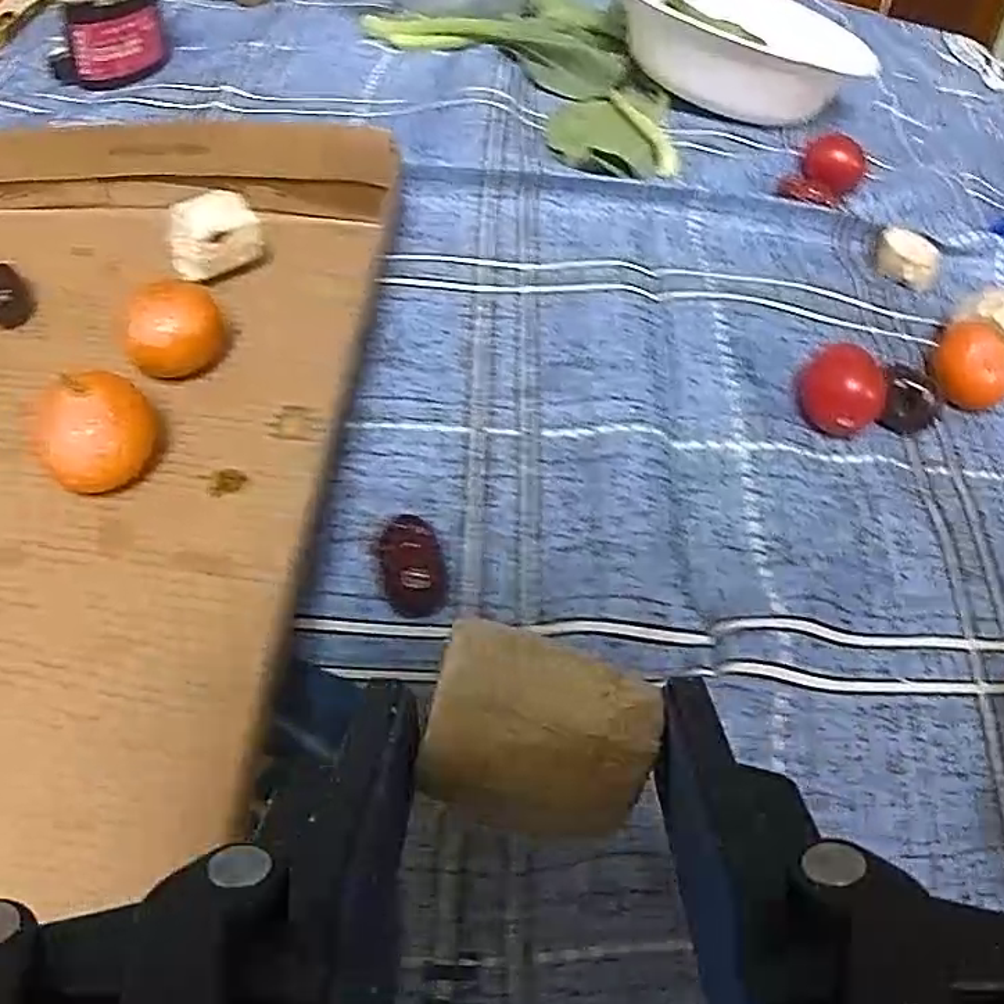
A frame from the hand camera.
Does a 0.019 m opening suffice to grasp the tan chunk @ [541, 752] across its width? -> No.
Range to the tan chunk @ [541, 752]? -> 0.106 m.
